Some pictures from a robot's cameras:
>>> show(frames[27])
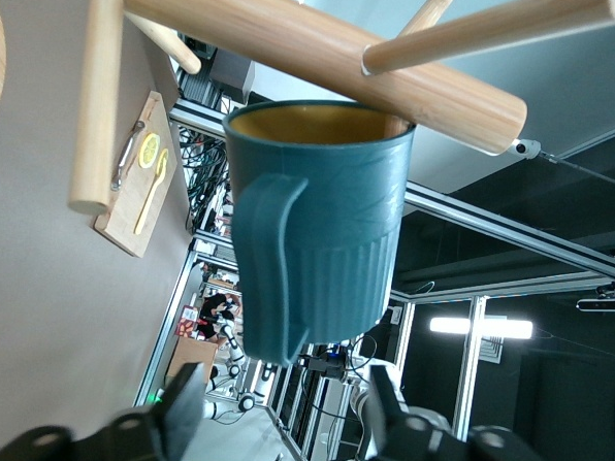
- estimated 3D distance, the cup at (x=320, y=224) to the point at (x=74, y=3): 0.354 meters.
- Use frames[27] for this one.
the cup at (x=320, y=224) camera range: 0.150 meters.
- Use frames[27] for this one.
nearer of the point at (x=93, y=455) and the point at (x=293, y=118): The point at (x=93, y=455).
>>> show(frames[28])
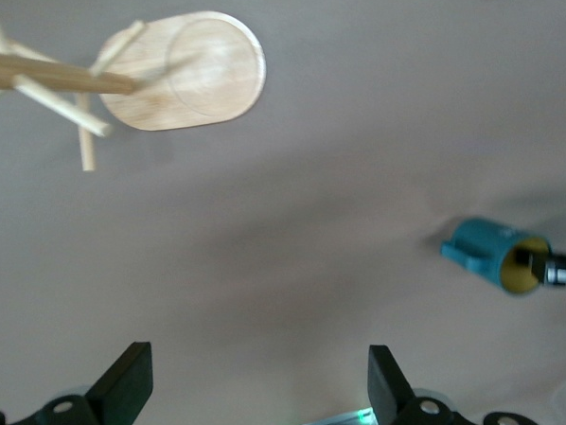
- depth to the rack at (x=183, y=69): 0.471 meters.
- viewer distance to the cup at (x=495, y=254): 0.452 meters.
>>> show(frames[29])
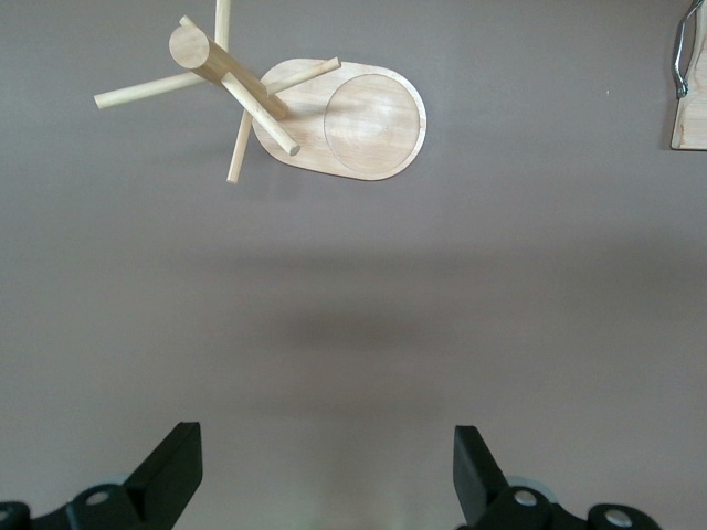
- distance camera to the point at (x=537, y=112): 0.527 meters.
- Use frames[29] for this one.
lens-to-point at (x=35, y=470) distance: 0.659 meters.
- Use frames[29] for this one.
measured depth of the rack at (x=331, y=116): 0.526 meters.
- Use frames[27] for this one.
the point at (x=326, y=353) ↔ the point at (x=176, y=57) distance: 1.078 meters.
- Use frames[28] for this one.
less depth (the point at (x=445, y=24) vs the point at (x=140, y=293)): The point at (x=445, y=24).
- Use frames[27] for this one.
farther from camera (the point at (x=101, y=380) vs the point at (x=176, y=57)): The point at (x=101, y=380).
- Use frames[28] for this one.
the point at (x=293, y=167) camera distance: 0.525 meters.
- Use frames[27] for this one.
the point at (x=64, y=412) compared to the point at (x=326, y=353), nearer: The point at (x=64, y=412).
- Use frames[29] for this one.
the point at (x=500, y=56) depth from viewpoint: 0.512 meters.
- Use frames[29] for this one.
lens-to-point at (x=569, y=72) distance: 0.515 meters.
